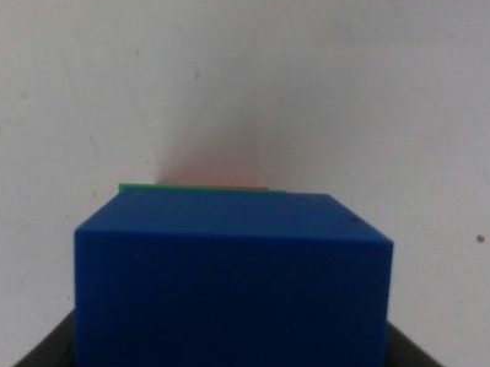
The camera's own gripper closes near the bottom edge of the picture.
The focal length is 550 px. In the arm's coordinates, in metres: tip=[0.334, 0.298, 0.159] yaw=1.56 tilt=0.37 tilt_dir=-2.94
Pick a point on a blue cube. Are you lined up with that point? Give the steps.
Blue cube: at (232, 279)
Where the gripper would land: (219, 356)
Error right in the picture: about 0.003 m
Error up in the picture: about 0.017 m
Picture right, in the arm's axes = (cos(yaw), sin(yaw)) = (cos(1.56), sin(1.56)) = (0.011, 1.000)
Picture up, in the arm's axes = (-sin(yaw), cos(yaw)) = (-1.000, 0.011)
Move = error right * picture right + error up * picture up = 0.003 * (0.011, 1.000) + 0.017 * (-1.000, 0.011) = (-0.017, 0.003) m
Goal = tip + move = (0.334, 0.298) + (-0.017, 0.003) = (0.317, 0.301) m
Length of the move = sqrt((-0.017)^2 + 0.003^2) = 0.017 m
Lined up (within 0.02 m)? 0.017 < 0.02, so yes
